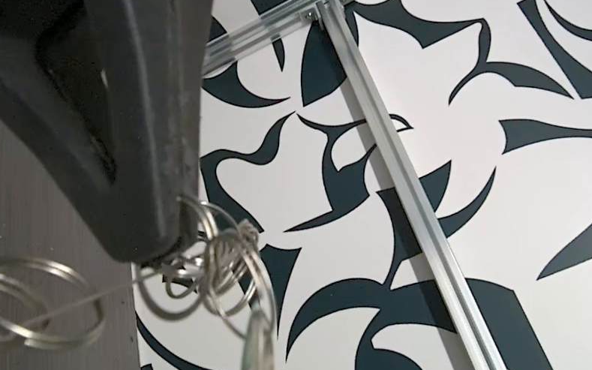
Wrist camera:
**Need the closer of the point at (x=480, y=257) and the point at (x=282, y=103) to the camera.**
point at (x=480, y=257)

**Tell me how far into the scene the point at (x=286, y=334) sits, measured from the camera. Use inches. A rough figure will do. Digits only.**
26

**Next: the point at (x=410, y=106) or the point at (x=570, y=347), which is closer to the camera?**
point at (x=570, y=347)

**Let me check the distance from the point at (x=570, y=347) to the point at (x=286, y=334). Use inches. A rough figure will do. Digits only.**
12

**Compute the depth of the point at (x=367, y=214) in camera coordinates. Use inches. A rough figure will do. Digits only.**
27

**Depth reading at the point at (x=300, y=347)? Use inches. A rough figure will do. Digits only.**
25

